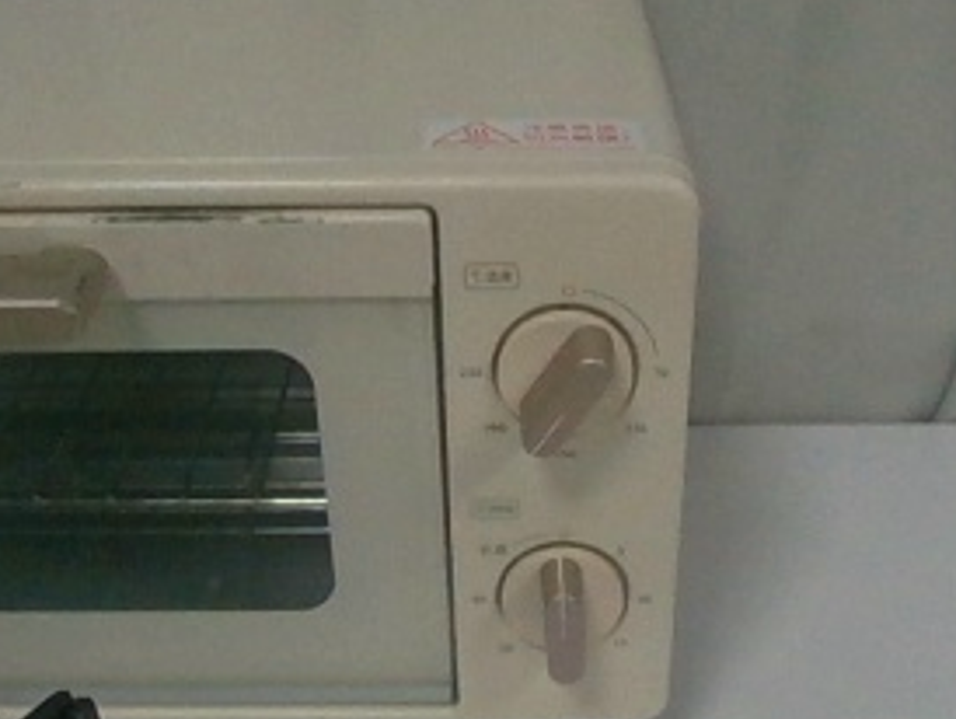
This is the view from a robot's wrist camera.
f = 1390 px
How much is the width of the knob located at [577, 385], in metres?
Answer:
0.035 m
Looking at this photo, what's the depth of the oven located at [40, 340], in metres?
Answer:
0.317 m
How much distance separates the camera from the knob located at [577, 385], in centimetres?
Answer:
34.7 cm
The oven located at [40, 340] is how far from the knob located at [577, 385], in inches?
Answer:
5.0 in
